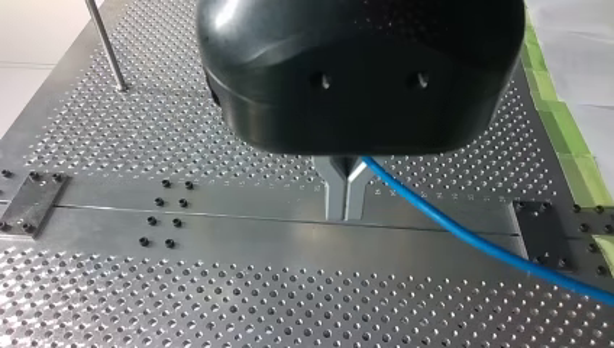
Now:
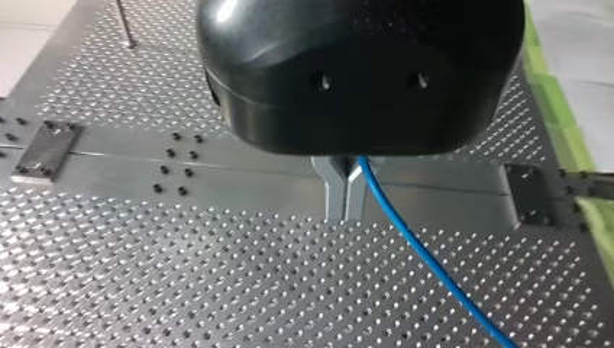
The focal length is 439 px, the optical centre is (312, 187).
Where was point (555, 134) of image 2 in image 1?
[566, 165]
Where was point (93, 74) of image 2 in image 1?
[83, 120]
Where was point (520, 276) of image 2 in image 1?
[536, 328]
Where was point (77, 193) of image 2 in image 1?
[60, 250]
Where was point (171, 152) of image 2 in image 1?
[160, 202]
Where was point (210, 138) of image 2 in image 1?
[202, 184]
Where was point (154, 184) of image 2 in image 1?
[141, 237]
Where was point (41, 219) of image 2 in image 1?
[21, 280]
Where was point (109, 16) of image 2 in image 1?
[102, 60]
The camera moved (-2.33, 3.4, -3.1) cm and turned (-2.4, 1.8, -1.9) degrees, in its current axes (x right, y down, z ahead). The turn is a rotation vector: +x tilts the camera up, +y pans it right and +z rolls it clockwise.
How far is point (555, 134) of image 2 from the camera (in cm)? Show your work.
Match in image 1: (566, 165)
Lens distortion: small
Corrected for the turn = (566, 165) rotated by (2.4, -1.8, 1.9) degrees = (549, 155)
Disparity in y = 155 - 134 = 21 px
Pixels from centre = 155 - 187 = -32 px
Depth = (focal length * move down - pixels from centre * move ahead) / disparity = (439 * 3.4 - (-32) * (-3.1)) / 21 = (1492.6 - 99.2) / 21 = 1393.4 / 21 = 66.4 cm
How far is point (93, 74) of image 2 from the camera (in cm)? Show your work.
Match in image 1: (83, 120)
Lens distortion: small
Corrected for the turn = (83, 120) rotated by (2.4, -1.8, 1.9) degrees = (66, 92)
Disparity in x = 66 - 93 = -27 px
Pixels from centre = 66 - 312 = -246 px
Depth = (focal length * move right - pixels from centre * move ahead) / disparity = (439 * (-2.33) - (-246) * (-3.1)) / (-27) = (-1022.87 - 762.6) / (-27) = -1785.47 / (-27) = 66.1 cm
